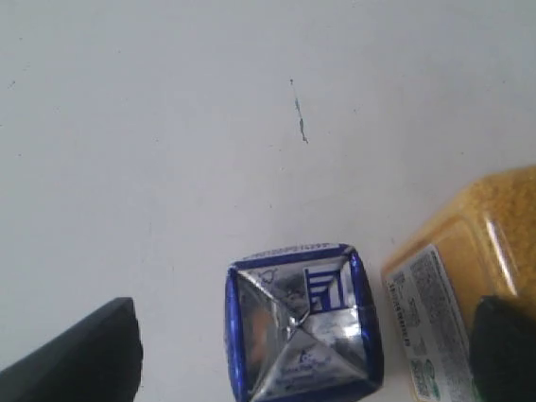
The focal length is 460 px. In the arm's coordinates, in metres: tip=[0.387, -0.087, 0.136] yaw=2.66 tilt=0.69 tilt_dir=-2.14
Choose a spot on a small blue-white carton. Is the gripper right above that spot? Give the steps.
Small blue-white carton: at (302, 326)
Going straight down, the gripper lands at: (300, 336)
Offset right in the picture ≈ 0.001 m
Offset up in the picture ≈ 0.003 m
Picture right, in the arm's axes = (cos(yaw), sin(yaw)) = (cos(2.66), sin(2.66)) = (-0.886, 0.463)
Picture up, in the arm's axes = (-sin(yaw), cos(yaw)) = (-0.463, -0.886)
Move = offset right × picture right + offset up × picture up = 0.001 × (-0.886, 0.463) + 0.003 × (-0.463, -0.886) = (-0.002, -0.002) m
Target = tip + move = (0.387, -0.087) + (-0.002, -0.002) = (0.385, -0.089) m
Length of the move = √((-0.002)² + (-0.002)²) = 0.003 m
Lined up (within 0.02 m)? 0.003 < 0.02, so yes
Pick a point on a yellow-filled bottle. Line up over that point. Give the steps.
Yellow-filled bottle: at (473, 285)
Going straight down, the gripper lands at: (300, 336)
Offset right in the picture ≈ 0.045 m
Offset up in the picture ≈ 0.012 m
Picture right, in the arm's axes = (cos(yaw), sin(yaw)) = (cos(2.66), sin(2.66)) = (-0.886, 0.463)
Picture up, in the arm's axes = (-sin(yaw), cos(yaw)) = (-0.463, -0.886)
Move = offset right × picture right + offset up × picture up = 0.045 × (-0.886, 0.463) + 0.012 × (-0.463, -0.886) = (-0.045, 0.010) m
Target = tip + move = (0.387, -0.087) + (-0.045, 0.010) = (0.342, -0.077) m
Length of the move = √((-0.045)² + 0.010²) = 0.046 m
Lined up already (within 0.02 m)? 0.046 ≥ 0.02, so no
